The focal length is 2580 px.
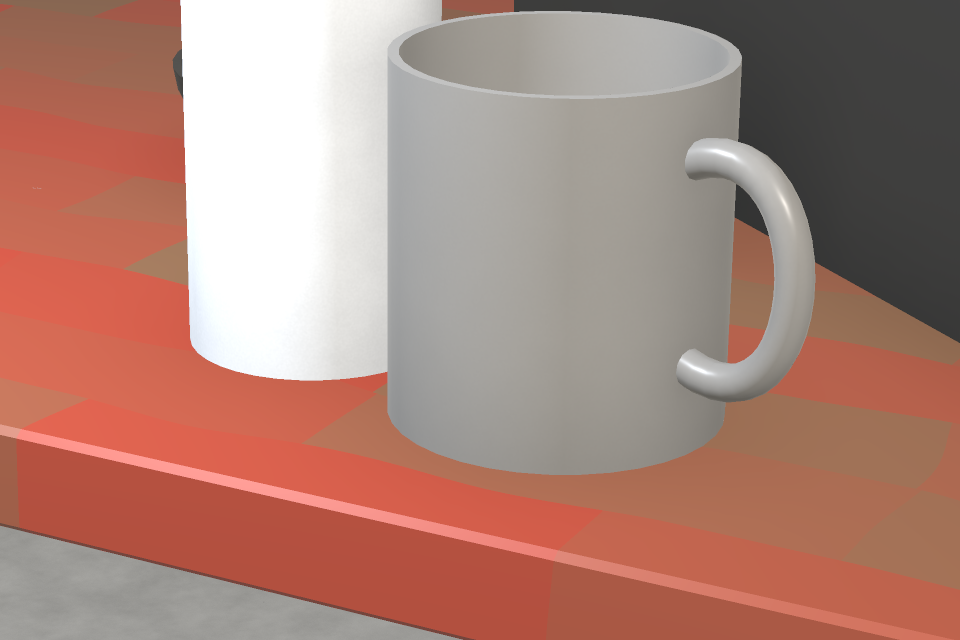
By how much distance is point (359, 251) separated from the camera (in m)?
0.709

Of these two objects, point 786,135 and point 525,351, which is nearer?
point 525,351

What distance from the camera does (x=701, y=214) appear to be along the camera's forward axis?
2.140 feet

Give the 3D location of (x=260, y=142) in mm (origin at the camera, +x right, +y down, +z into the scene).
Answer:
(-59, -48, 698)

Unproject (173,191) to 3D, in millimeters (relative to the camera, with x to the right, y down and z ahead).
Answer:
(-105, -44, 883)

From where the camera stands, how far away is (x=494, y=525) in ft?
2.068

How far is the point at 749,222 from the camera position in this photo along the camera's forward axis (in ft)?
2.805

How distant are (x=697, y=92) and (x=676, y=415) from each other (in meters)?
0.086

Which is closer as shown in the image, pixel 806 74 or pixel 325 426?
pixel 325 426

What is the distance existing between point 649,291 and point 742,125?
215mm

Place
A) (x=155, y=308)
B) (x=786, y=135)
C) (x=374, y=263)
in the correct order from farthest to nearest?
(x=786, y=135) > (x=155, y=308) > (x=374, y=263)

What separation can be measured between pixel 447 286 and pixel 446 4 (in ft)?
1.683

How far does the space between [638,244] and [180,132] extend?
0.347m

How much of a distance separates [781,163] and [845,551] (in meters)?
0.237

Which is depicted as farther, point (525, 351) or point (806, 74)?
point (806, 74)

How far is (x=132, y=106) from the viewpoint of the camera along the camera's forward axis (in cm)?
98.4

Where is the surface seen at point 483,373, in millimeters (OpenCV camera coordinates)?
(1, 14, 655)

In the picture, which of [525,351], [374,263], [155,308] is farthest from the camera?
[155,308]

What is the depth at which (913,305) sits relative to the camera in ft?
2.536

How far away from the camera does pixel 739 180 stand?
0.632 meters

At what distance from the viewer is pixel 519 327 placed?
64.7 centimetres

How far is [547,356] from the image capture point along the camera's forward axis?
64.9 centimetres

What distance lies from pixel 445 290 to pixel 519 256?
24 millimetres
